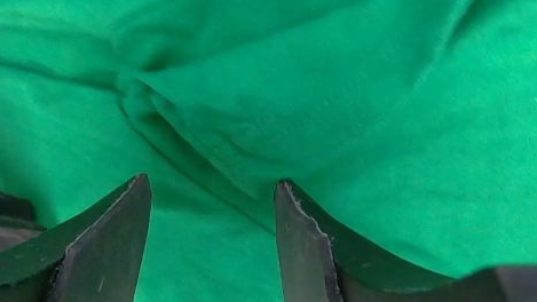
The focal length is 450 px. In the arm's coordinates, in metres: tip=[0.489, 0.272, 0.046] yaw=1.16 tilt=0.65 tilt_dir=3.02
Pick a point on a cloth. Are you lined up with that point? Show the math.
Cloth: at (363, 29)
Spot straight below the gripper: (219, 177)
Gap right in the picture ≈ 0.046 m
Gap up in the picture ≈ 0.052 m
Picture right, in the arm's axes = (cos(yaw), sin(yaw)) = (cos(1.16), sin(1.16)) = (0.399, 0.917)
Picture up, in the arm's axes = (-sin(yaw), cos(yaw)) = (-0.917, 0.399)
Move = gap right × picture right + gap up × picture up = 0.046 × (0.399, 0.917) + 0.052 × (-0.917, 0.399) = (-0.029, 0.063) m
Target = tip + move = (0.489, 0.272) + (-0.029, 0.063) = (0.460, 0.335) m
Length of the move = √((-0.029)² + 0.063²) = 0.069 m
Lined up (within 0.02 m)? 0.069 ≥ 0.02, so no
